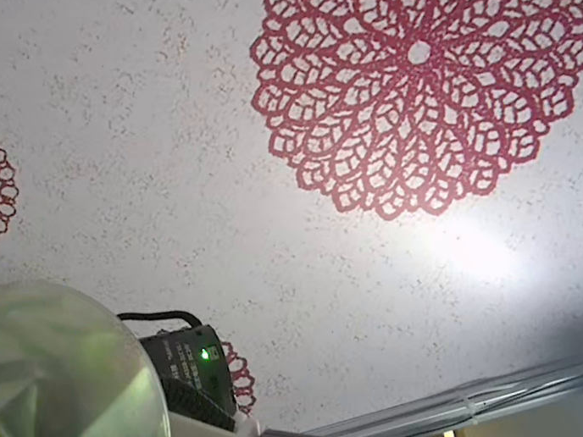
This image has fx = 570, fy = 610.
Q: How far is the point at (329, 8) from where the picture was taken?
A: about 72.1 cm
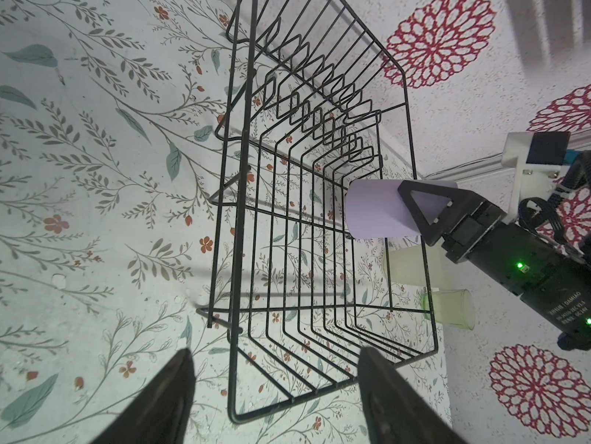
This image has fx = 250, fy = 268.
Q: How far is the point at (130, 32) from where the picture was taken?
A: about 25.1 cm
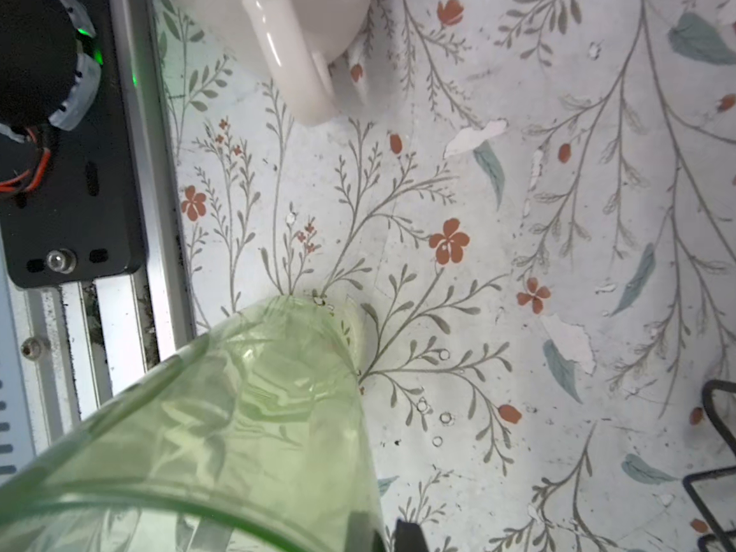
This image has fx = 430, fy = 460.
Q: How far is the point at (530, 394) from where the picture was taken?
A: about 19.9 cm
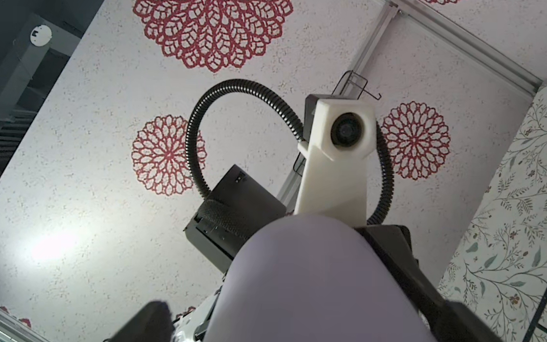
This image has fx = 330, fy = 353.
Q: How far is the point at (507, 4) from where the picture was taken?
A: about 53.7 cm
